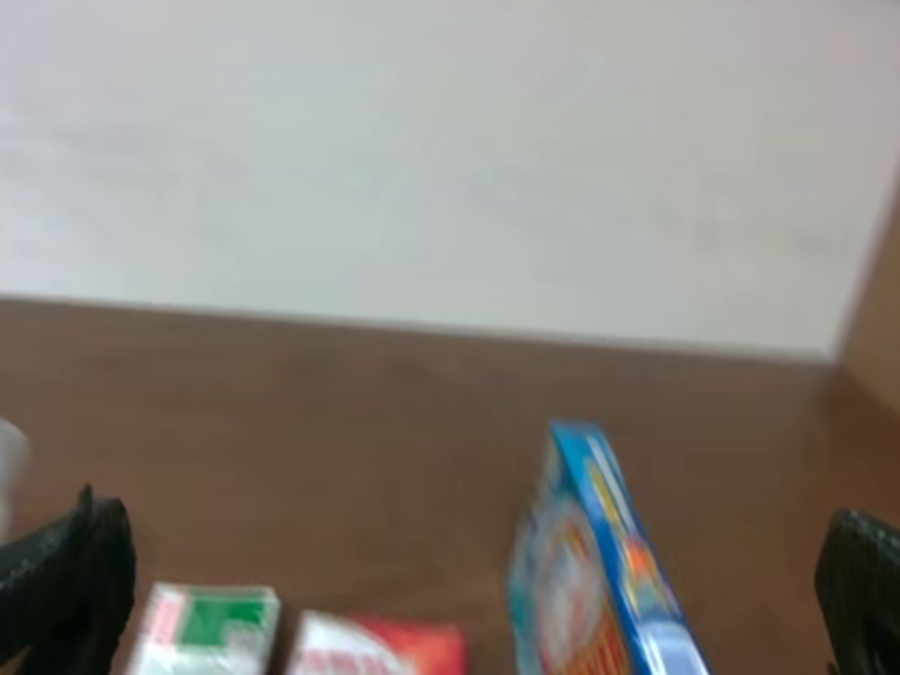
best vertical move in the frame to get closer to the blue box at (x=601, y=633): down
The direction the blue box at (x=601, y=633) must move sideways to be horizontally centred in the image is left.
